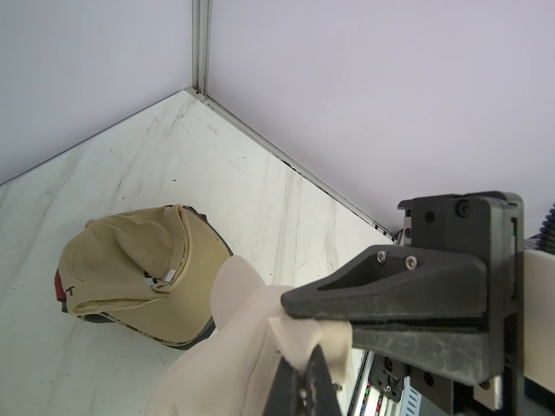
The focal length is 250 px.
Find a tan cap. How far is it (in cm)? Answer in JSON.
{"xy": [141, 263], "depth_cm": 39.8}
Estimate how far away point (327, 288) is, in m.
0.118
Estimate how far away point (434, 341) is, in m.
0.100
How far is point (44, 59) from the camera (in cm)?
39.4
